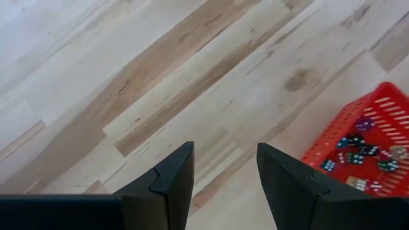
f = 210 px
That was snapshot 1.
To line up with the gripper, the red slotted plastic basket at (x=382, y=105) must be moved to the left in this image.
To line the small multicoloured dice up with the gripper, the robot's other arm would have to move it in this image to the left.
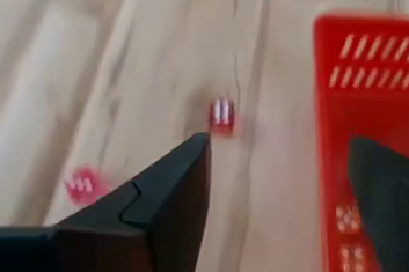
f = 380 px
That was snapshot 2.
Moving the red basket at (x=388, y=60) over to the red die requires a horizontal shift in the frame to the left.
